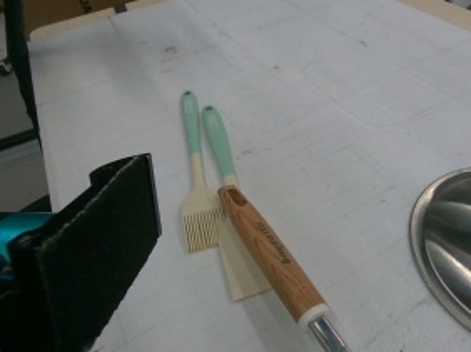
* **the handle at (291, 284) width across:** 1.8 centimeters
